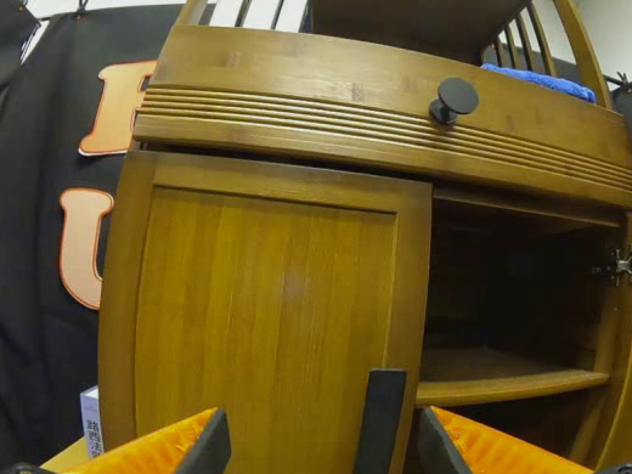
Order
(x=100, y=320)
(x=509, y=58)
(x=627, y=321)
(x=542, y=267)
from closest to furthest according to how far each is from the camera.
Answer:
(x=100, y=320) → (x=627, y=321) → (x=542, y=267) → (x=509, y=58)

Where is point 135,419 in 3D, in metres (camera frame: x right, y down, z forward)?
(-0.148, 0.170, 0.261)

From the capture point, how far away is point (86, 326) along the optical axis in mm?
779

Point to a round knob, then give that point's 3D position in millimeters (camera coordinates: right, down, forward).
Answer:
[455, 99], at (117, -132, 294)

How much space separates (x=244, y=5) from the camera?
17.31 inches

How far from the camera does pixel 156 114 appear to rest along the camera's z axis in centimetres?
29.4

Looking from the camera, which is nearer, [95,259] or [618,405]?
[618,405]

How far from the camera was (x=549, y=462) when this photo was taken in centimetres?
8.4

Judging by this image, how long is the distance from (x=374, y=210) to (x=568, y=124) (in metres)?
0.260

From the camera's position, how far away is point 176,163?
29.0 cm

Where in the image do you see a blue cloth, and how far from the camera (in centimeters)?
[541, 79], 38.6 centimeters

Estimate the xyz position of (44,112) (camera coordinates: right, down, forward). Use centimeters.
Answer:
(-71.3, -35.9, 78.5)

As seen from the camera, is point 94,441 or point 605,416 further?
point 94,441

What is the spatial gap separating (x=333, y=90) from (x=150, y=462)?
327mm

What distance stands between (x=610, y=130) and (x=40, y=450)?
142.0 cm

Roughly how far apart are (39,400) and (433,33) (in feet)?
4.580

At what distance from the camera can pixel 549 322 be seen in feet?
1.579

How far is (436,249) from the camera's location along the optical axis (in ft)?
2.154

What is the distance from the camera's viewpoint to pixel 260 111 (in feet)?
1.005
